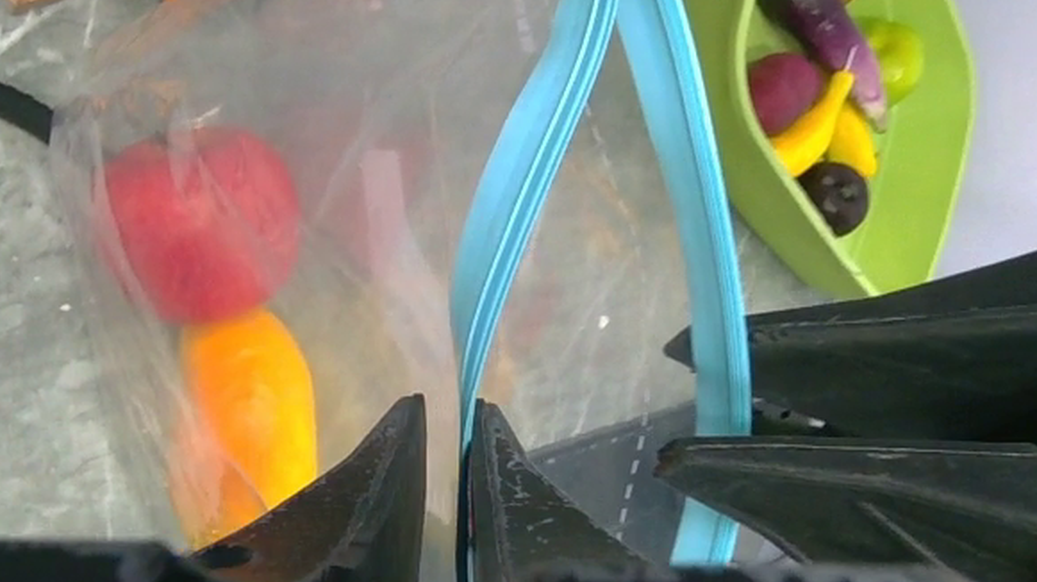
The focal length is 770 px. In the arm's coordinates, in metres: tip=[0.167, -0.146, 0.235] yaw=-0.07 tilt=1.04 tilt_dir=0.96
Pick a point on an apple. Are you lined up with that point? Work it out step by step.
Apple: pixel (197, 229)
Spot straight below the gripper: (112, 339)
Gap right in the image ~ 0.030 m
Gap up in the image ~ 0.046 m
Image right, in the arm's axes = (cos(yaw), sin(yaw)) = (cos(-0.07), sin(-0.07)) = (0.998, -0.070)
Image up, in the arm's axes = (-sin(yaw), cos(yaw)) = (0.070, 0.998)
Move = gap right * image right + gap up * image up = 0.030 * (0.998, -0.070) + 0.046 * (0.070, 0.998) = (0.033, 0.044) m
New position = tip + move = (0.167, -0.146) + (0.033, 0.044) = (0.200, -0.102) m
Distance to move = sqrt(0.033**2 + 0.044**2) = 0.055 m
Lined up (within 0.02 m)? 0.055 >= 0.02, so no
